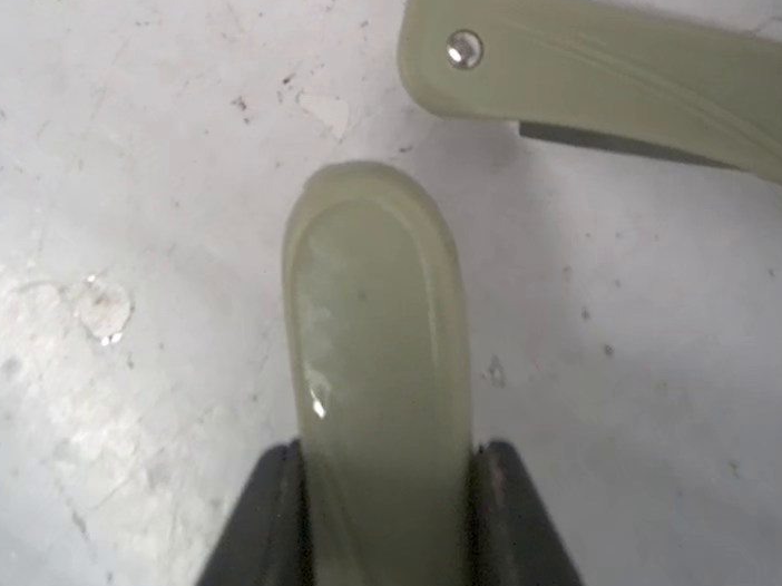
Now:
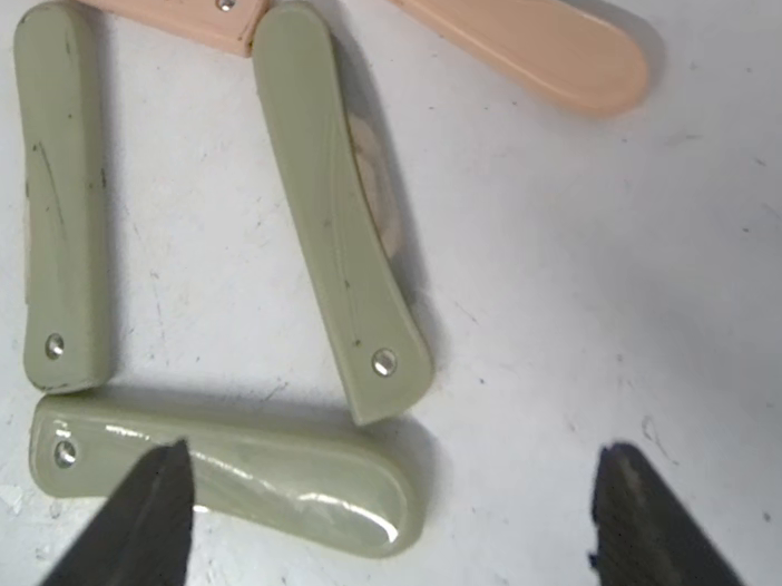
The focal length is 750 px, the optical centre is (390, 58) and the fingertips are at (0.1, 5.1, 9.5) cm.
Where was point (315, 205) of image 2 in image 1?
out of view
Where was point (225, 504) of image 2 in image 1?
[724, 151]
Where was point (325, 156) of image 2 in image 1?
out of view
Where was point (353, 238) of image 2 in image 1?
out of view
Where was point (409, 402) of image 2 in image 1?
out of view
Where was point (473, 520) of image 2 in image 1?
out of view
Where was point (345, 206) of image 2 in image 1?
out of view
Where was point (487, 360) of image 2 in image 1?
out of view
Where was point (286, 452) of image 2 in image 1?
out of view
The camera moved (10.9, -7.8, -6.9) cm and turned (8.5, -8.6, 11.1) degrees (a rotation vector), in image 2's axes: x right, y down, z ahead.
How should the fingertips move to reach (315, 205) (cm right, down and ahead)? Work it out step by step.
Match in image 1: out of view, so can't triangulate
Depth by eye: about 18.4 cm
Right of the camera: about -1.8 cm
Down from the camera: about 3.4 cm
From the fingertips = (right, down, depth) - fingertips = (-1.8, 3.4, 18.4) - (0.1, 5.1, 9.5) = (-1.9, -1.7, 8.9) cm
Between the fingers? no
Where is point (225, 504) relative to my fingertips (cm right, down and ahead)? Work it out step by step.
Match in image 1: (724, 151)
Lens distortion: small
Corrected for the turn = (724, 151) rotated by (-8.5, 8.6, -11.1) degrees = (905, 193)
Disparity in x = 905 - 225 = 680 px
Pixels from centre = 905 - 390 = 515 px
Depth = (focal length * move right - pixels from centre * move ahead) / disparity = (750 * 10.9 - 515 * (-6.9)) / 680 = (8175 - (-3553.5)) / 680 = 11728.5 / 680 = 17.2 cm
Right of the camera: about -3.8 cm
Down from the camera: about 9.5 cm
From the fingertips = (right, down, depth) - fingertips = (-3.8, 9.5, 17.2) - (0.1, 5.1, 9.5) = (-3.9, 4.4, 7.7) cm
Between the fingers? no
